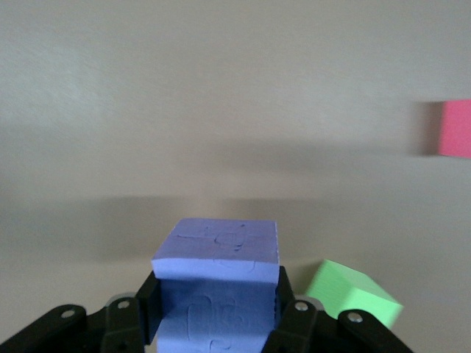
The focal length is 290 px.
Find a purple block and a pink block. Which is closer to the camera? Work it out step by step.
Purple block: at (216, 266), depth ≈ 12.6 cm
Pink block: at (455, 136), depth ≈ 30.3 cm
Compare the depths: 12.6 < 30.3
Closer to the camera: purple block
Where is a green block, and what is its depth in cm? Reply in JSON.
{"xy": [342, 288], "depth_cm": 28.3}
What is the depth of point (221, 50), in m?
0.266
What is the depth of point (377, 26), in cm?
28.6
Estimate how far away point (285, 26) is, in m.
0.271
